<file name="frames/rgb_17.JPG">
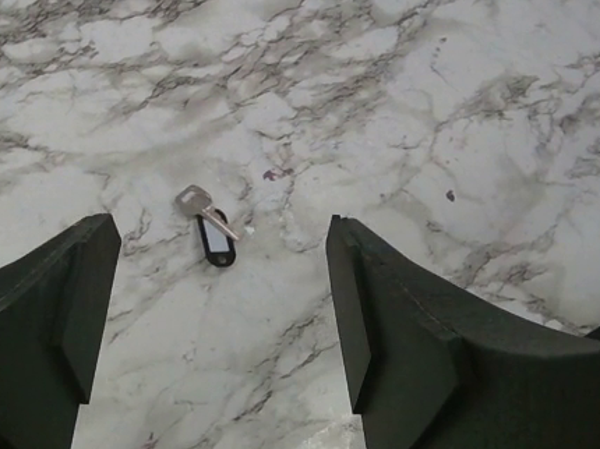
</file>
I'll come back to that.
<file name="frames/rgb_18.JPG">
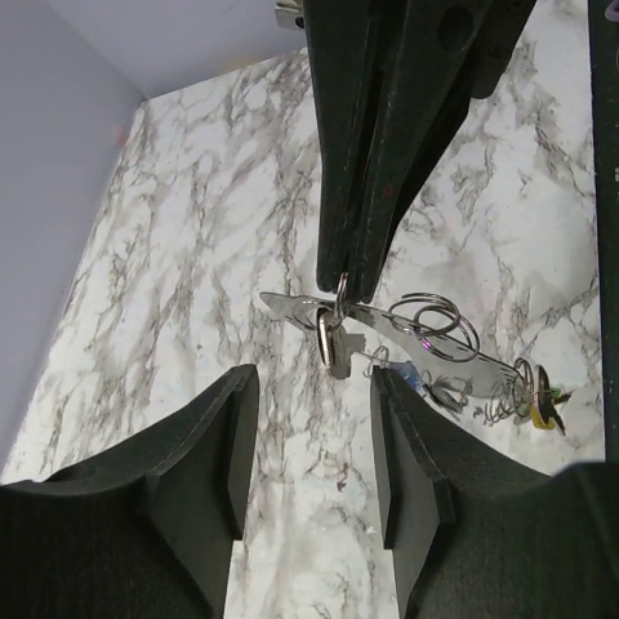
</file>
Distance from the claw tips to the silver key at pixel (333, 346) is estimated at 21 millimeters.
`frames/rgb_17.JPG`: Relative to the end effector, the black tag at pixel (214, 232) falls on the left.
